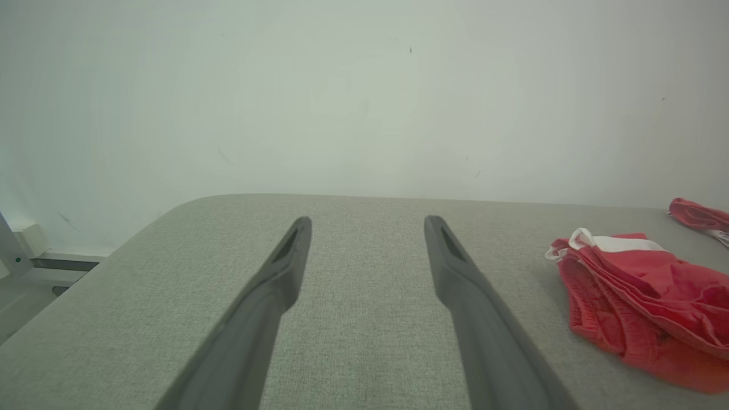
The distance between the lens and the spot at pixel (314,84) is 574 mm.
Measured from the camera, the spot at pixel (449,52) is 552 mm away.
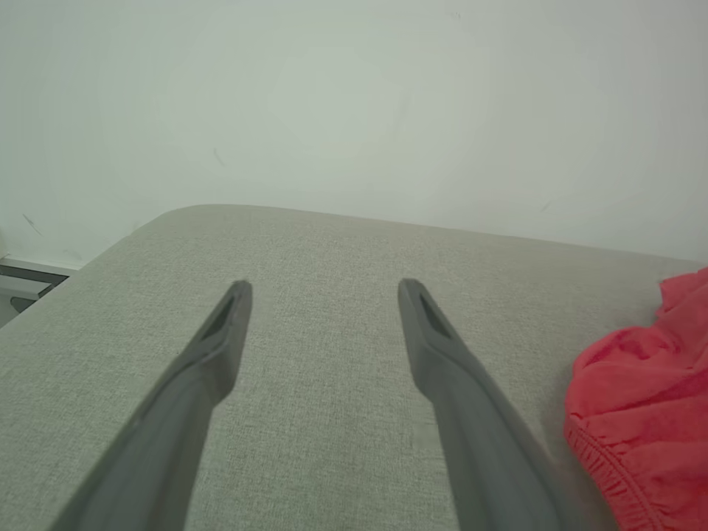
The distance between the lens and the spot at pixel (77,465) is 172 mm.
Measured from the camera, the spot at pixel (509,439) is 63 mm away.
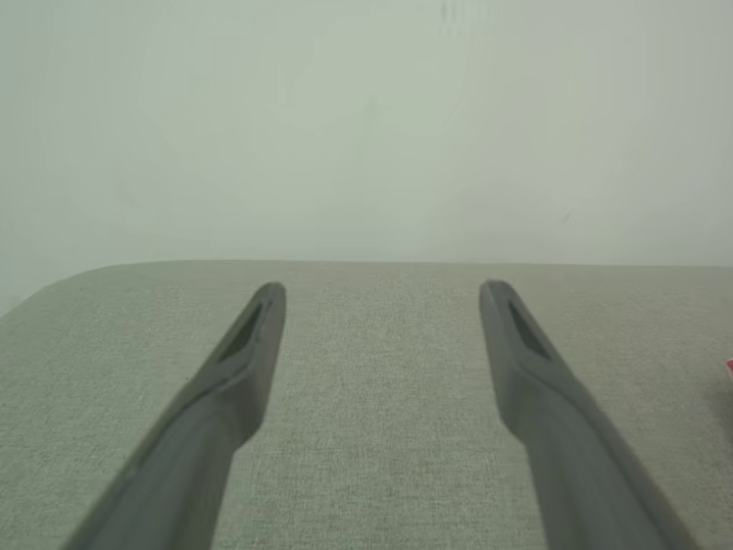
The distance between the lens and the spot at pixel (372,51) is 578 mm.
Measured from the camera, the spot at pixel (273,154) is 623 mm away.
